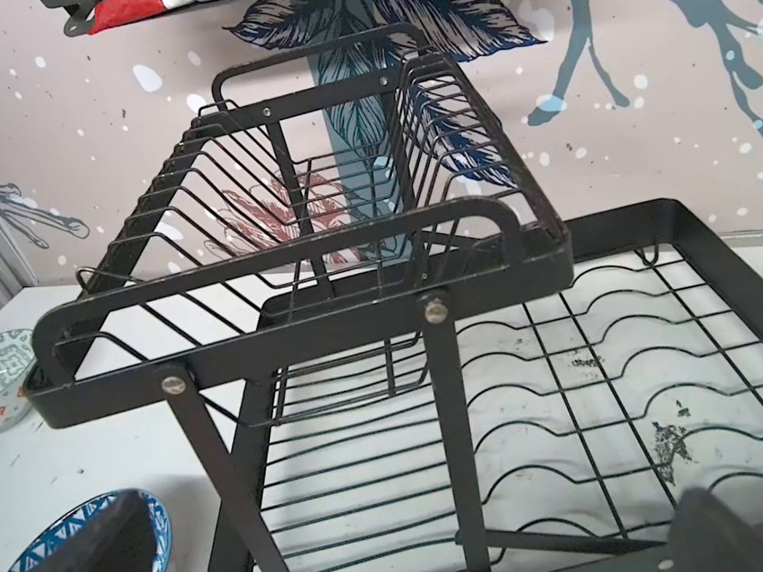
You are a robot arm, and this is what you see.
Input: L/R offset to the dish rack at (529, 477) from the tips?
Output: right by 8.3 cm
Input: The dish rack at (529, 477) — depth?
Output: 36.5 cm
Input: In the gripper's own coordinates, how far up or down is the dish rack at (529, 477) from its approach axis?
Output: down by 22.9 cm
